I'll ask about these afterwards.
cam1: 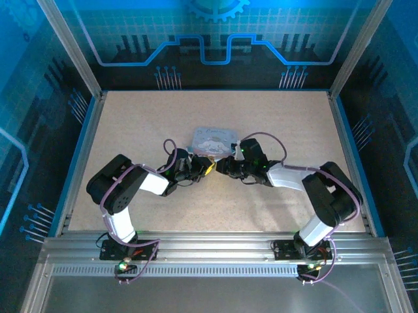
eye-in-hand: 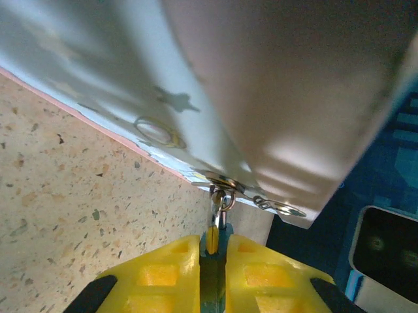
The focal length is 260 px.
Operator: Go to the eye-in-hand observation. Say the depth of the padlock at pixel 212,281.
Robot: 8 cm
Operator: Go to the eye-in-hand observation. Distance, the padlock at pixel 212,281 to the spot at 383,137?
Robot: 71 cm
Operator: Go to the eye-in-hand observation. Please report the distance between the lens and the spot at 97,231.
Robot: 10 cm
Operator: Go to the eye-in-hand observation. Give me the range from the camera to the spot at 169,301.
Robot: 5 cm
